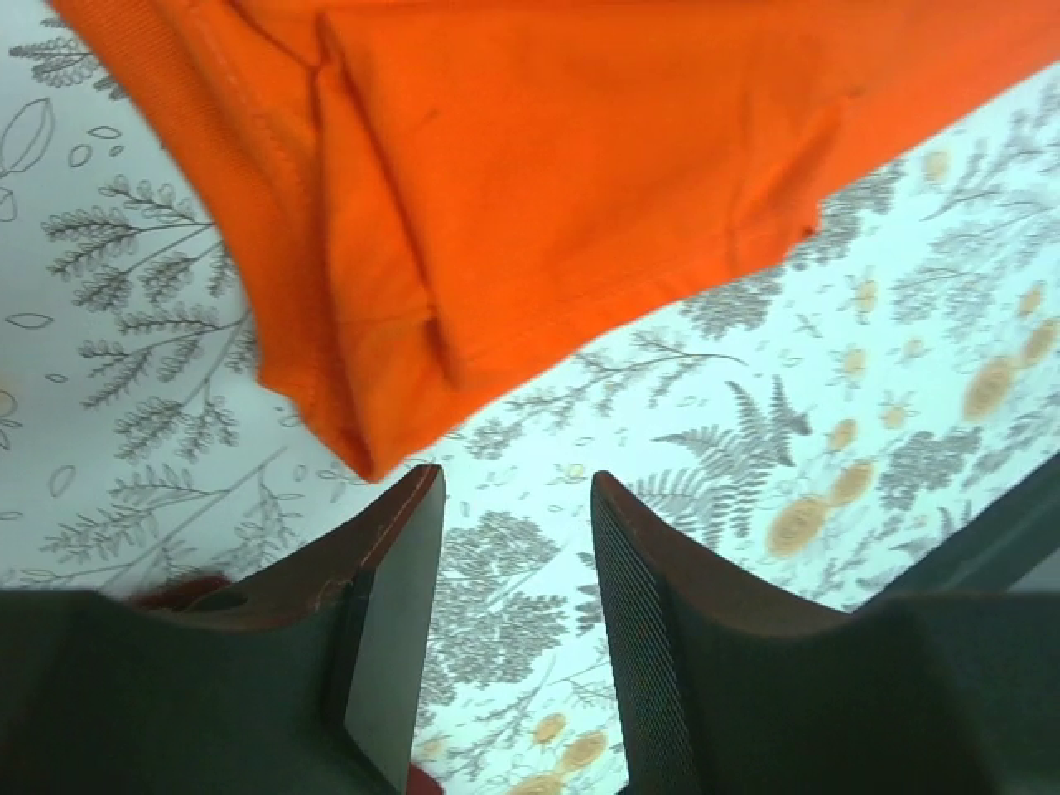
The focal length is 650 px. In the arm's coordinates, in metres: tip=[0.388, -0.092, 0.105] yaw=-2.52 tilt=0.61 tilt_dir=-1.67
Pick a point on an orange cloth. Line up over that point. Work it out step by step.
Orange cloth: at (451, 189)
Where the gripper would land: (423, 376)
Error right in the image ~ 0.010 m
Error up in the image ~ 0.057 m
Image right, in the arm's axes = (cos(yaw), sin(yaw)) = (cos(-2.52), sin(-2.52)) = (-0.813, -0.582)
Image up, in the arm's axes = (-sin(yaw), cos(yaw)) = (0.582, -0.813)
Move = error right * image right + error up * image up = 0.010 * (-0.813, -0.582) + 0.057 * (0.582, -0.813) = (0.025, -0.052) m
New position = tip + move = (0.388, -0.092) + (0.025, -0.052) = (0.413, -0.144) m
Distance to move = sqrt(0.025**2 + (-0.052)**2) = 0.058 m
Lined up already (within 0.02 m)? 0.058 >= 0.02, so no
